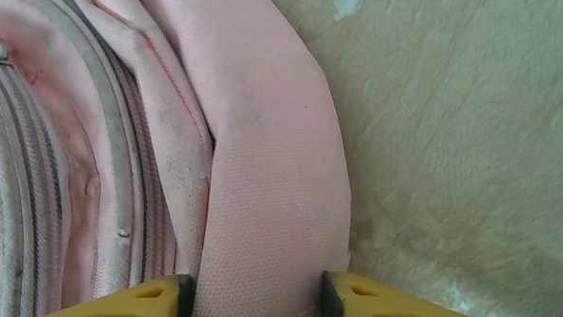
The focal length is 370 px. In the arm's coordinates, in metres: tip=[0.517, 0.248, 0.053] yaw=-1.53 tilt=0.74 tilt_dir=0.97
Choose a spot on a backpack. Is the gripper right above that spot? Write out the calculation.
Backpack: at (177, 156)
Spot straight below the gripper: (263, 297)
Error right in the picture ≈ -0.015 m
Error up in the picture ≈ 0.036 m
Picture right, in the arm's axes = (cos(yaw), sin(yaw)) = (cos(-1.53), sin(-1.53)) = (0.041, -0.999)
Picture up, in the arm's axes = (-sin(yaw), cos(yaw)) = (0.999, 0.041)
Move = error right * picture right + error up * picture up = -0.015 * (0.041, -0.999) + 0.036 * (0.999, 0.041) = (0.035, 0.016) m
Target = tip + move = (0.517, 0.248) + (0.035, 0.016) = (0.552, 0.264) m
Length of the move = sqrt(0.035^2 + 0.016^2) = 0.038 m
Lined up (within 0.02 m)? 0.038 >= 0.02, so no
